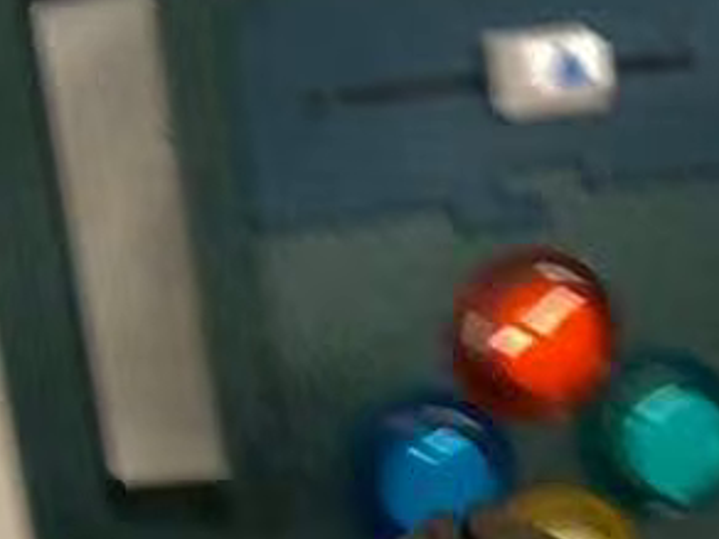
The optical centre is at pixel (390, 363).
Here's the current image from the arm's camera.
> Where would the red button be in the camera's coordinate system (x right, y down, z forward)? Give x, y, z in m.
(0.026, -0.005, 0.193)
